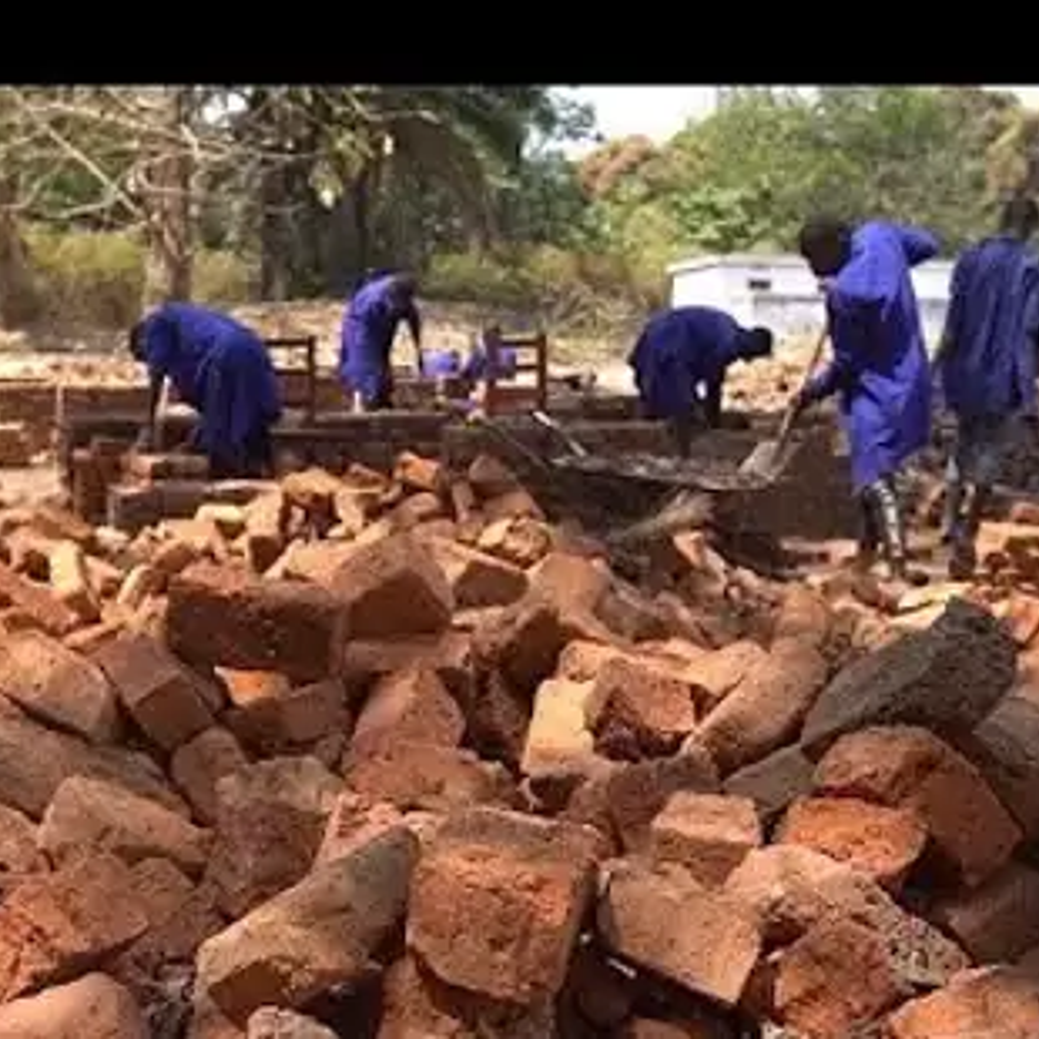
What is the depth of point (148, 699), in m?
3.12
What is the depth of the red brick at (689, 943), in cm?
223.0
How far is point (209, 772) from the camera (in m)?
3.06
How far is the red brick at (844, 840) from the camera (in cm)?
246.5
